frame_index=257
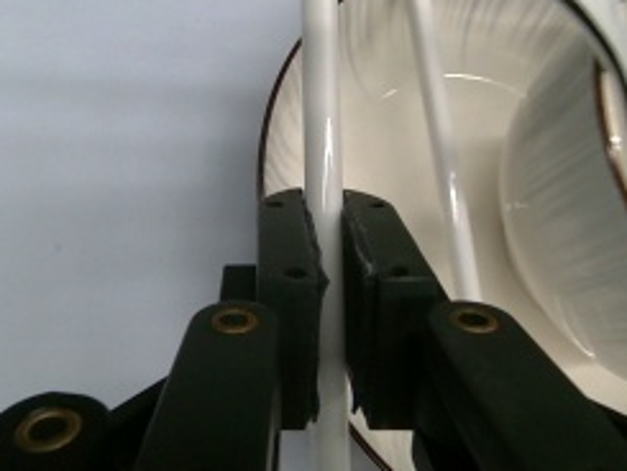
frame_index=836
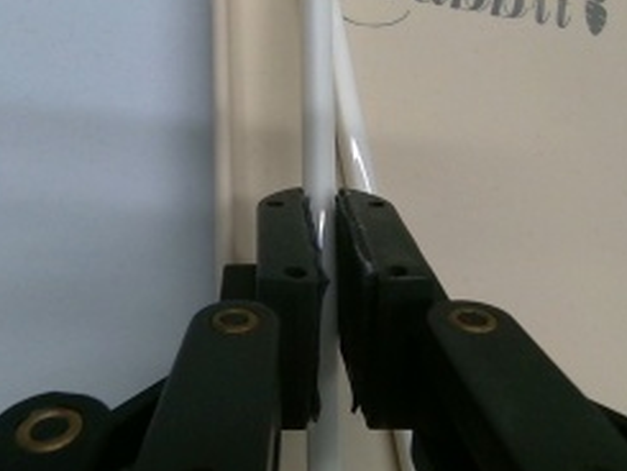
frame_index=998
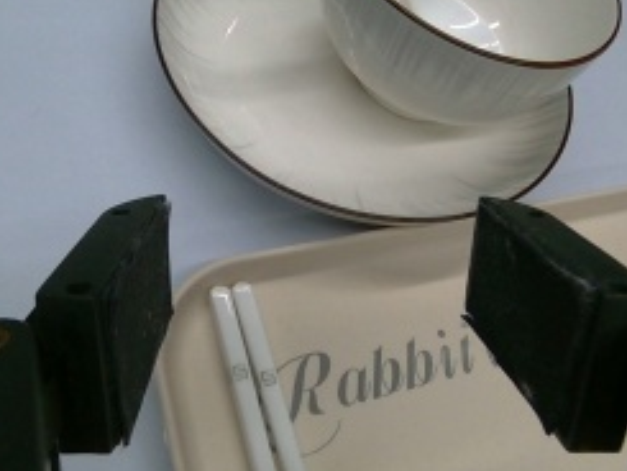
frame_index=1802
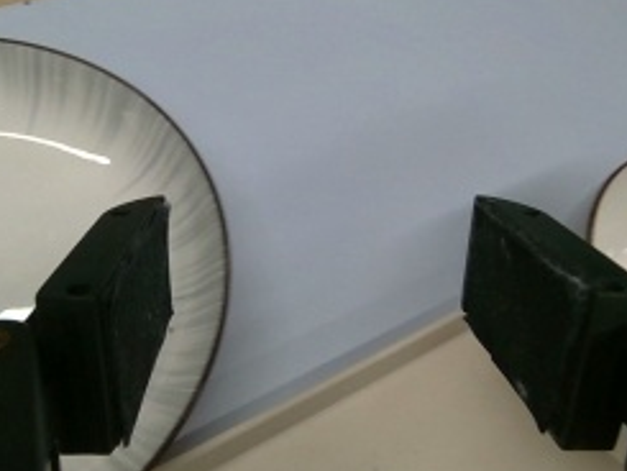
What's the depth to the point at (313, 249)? ~22.0 centimetres
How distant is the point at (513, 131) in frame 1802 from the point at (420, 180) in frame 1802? ~6.1 centimetres
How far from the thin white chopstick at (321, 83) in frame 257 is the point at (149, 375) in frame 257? ~8.5 centimetres
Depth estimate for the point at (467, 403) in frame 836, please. ~6.3 centimetres
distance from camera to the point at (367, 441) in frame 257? ~12.6 centimetres
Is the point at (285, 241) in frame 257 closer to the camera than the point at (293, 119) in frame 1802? yes
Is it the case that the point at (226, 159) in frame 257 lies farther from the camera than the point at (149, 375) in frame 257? yes
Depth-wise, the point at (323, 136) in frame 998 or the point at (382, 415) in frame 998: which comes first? the point at (382, 415) in frame 998
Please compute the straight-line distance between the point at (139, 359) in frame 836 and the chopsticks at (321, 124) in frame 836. ~5.9 centimetres
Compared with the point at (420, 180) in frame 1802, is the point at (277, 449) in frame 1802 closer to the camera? yes
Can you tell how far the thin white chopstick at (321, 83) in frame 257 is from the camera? ~11.2 centimetres
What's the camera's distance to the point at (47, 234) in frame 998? ~19.3 centimetres
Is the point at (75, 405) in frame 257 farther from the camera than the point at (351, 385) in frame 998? no
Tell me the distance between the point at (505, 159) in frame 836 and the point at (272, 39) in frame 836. ~6.8 centimetres
